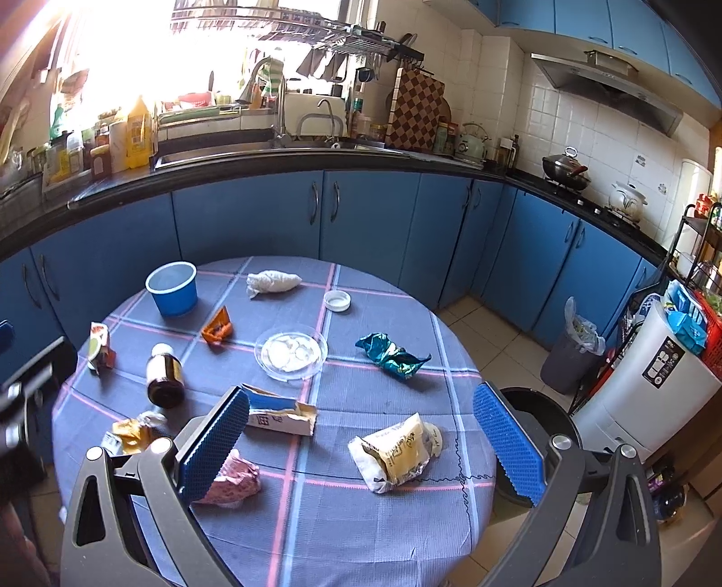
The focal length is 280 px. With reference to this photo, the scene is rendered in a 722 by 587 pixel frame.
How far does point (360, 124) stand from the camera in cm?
109.0

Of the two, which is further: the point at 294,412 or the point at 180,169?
the point at 180,169

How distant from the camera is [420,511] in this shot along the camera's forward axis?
0.639ft

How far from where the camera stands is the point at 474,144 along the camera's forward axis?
1335 mm

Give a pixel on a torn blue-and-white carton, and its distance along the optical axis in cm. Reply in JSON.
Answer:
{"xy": [278, 413], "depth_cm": 23.7}

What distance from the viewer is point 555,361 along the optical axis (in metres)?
1.08

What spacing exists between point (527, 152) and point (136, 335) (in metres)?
2.18

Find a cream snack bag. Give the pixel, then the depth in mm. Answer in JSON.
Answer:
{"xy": [395, 452], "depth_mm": 217}

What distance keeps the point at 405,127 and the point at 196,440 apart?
1436mm

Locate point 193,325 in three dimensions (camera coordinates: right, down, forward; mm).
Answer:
(-240, 26, 347)

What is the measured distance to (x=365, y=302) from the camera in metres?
0.44

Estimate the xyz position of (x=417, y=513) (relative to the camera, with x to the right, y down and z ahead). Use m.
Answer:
(0.050, 0.183, 0.193)

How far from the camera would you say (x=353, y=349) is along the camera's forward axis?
35.5 cm

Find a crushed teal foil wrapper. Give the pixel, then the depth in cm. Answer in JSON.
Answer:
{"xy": [391, 355], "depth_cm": 31.8}

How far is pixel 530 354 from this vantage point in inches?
51.10

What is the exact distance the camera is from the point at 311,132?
0.96m

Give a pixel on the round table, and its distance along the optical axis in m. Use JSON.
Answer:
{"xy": [316, 519], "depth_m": 0.181}

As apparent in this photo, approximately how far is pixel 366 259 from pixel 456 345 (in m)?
0.59

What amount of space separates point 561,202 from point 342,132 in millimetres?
1092

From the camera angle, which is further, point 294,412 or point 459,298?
point 459,298

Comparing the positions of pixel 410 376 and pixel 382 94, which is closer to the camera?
pixel 410 376
